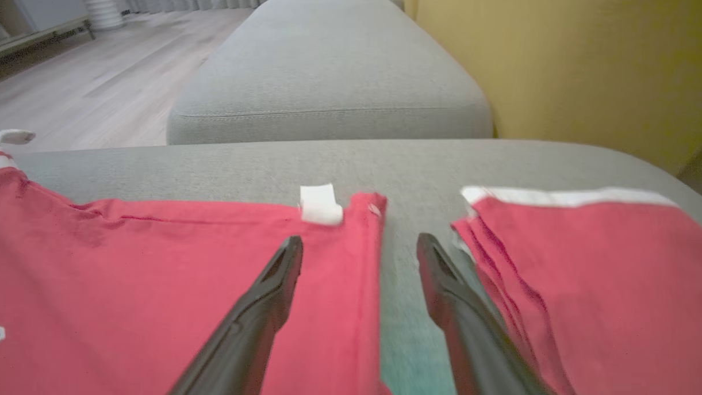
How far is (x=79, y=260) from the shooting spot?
0.512 feet

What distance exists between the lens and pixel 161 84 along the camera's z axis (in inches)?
56.74

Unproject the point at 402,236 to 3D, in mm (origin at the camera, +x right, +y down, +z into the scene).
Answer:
(34, 25, 183)

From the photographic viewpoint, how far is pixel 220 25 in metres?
2.409

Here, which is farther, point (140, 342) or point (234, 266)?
point (234, 266)

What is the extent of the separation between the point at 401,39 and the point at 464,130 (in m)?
0.282

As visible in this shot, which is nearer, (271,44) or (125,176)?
(125,176)

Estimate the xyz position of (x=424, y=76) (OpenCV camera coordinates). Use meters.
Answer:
(0.124, -0.203, 0.488)

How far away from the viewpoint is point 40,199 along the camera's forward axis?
0.186 m

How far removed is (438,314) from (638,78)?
1.519 feet

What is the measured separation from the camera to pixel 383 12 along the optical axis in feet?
2.807

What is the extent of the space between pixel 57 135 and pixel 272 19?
100.8 cm

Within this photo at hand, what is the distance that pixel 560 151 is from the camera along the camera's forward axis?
0.304 meters

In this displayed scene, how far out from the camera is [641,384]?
3.58 inches

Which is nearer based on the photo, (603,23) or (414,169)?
(414,169)

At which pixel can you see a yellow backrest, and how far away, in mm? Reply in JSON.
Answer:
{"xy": [562, 60], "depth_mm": 373}

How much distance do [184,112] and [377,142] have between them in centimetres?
32.1

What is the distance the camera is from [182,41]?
2.081 m
